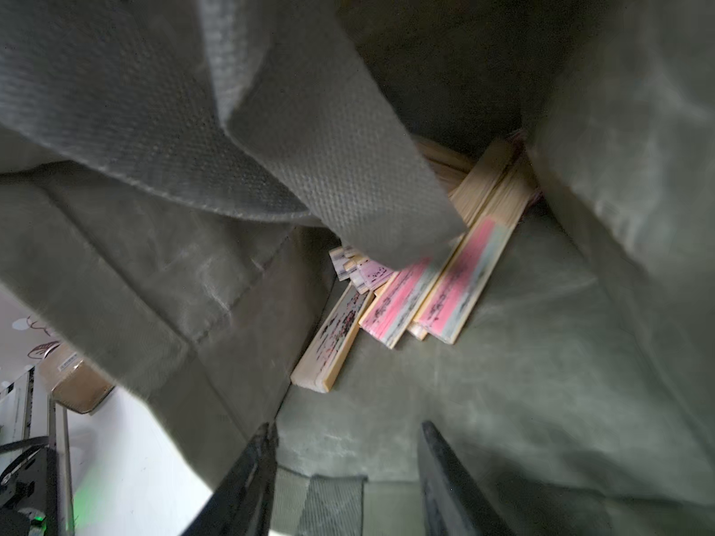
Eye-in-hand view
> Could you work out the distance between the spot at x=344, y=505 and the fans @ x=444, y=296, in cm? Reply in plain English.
The vector from the spot at x=344, y=505 to the fans @ x=444, y=296 has a length of 15.2 cm.
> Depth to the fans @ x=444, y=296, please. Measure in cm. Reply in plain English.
The estimated depth of the fans @ x=444, y=296 from the camera is 24.2 cm.
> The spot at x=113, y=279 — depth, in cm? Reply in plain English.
In this image, the depth of the spot at x=113, y=279 is roughly 12.8 cm.
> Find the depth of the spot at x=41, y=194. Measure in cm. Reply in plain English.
From where the picture was taken, the spot at x=41, y=194 is about 10.6 cm away.
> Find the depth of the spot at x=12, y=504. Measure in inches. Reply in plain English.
Looking through the camera, the spot at x=12, y=504 is about 10.5 in away.
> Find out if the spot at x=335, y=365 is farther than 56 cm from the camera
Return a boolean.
false
